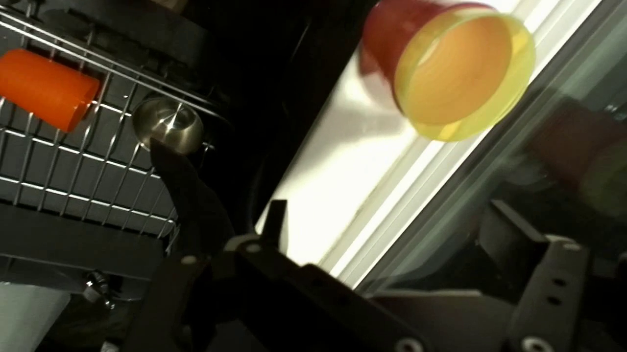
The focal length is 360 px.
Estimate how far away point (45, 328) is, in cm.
66.6
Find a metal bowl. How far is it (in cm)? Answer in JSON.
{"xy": [169, 122], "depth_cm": 49.0}
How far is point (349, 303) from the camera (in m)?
0.08
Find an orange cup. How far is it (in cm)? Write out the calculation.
Pixel: (46, 90)
Opposite edges: (29, 112), (57, 62)
Apparent span = sqrt((57 - 29)^2 + (112 - 62)^2) = 57 px
Physical span ≈ 6.6 cm
Distance from the camera = focal length * physical span / apparent span = 360 * 6.6 / 57 = 41.7 cm
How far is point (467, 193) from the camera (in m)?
0.35
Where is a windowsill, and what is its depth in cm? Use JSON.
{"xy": [338, 195], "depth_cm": 37.7}
